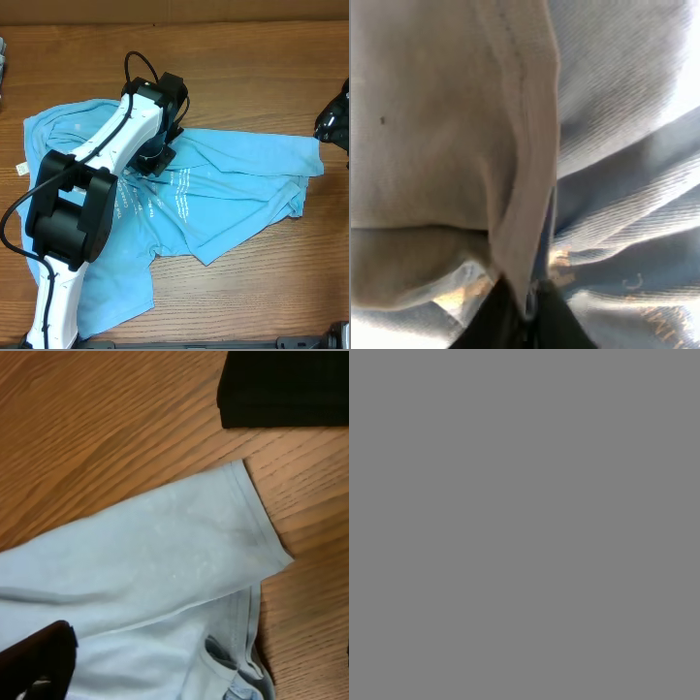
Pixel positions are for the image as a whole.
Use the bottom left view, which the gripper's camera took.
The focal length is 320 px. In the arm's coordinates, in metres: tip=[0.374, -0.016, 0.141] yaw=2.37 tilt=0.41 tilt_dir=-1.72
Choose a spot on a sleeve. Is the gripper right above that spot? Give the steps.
Sleeve: at (185, 554)
Going straight down, the gripper lands at: (260, 551)
Error right in the picture ≈ -0.061 m
Error up in the picture ≈ -0.006 m
Picture right, in the arm's axes = (cos(yaw), sin(yaw)) = (cos(2.37), sin(2.37)) = (-0.717, 0.697)
Picture up, in the arm's axes = (-sin(yaw), cos(yaw)) = (-0.697, -0.717)
Move = error right · picture right + error up · picture up = -0.061 · (-0.717, 0.697) + (-0.006) · (-0.697, -0.717) = (0.048, -0.038) m
Target = tip + move = (0.374, -0.016) + (0.048, -0.038) = (0.422, -0.054) m
Length of the move = √(0.048² + (-0.038)²) = 0.061 m
Lined up (within 0.02 m)? 0.061 ≥ 0.02, so no
